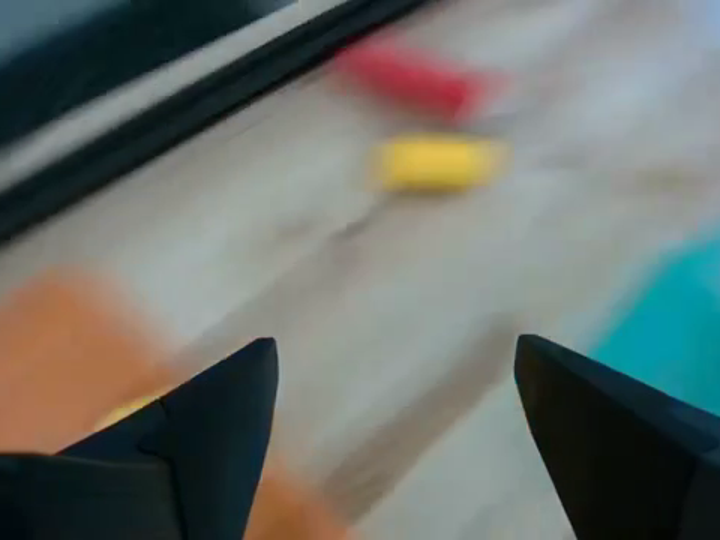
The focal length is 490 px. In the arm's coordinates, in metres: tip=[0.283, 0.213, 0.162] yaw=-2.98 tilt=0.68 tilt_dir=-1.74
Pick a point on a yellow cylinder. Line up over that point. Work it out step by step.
Yellow cylinder: pixel (428, 162)
Spot straight below the gripper: (293, 394)
Error right in the image: about 0.073 m
Error up in the image: about 0.134 m
Image right, in the arm's axes = (cos(yaw), sin(yaw)) = (cos(-2.98), sin(-2.98)) = (-0.987, -0.161)
Image up, in the arm's axes = (-sin(yaw), cos(yaw)) = (0.161, -0.987)
Move = error right * image right + error up * image up = 0.073 * (-0.987, -0.161) + 0.134 * (0.161, -0.987) = (-0.050, -0.144) m
New position = tip + move = (0.283, 0.213) + (-0.050, -0.144) = (0.233, 0.069) m
Distance to move = sqrt((-0.050)^2 + (-0.144)^2) = 0.152 m
Lined up before moving (within 0.02 m)? 0.152 >= 0.02, so no
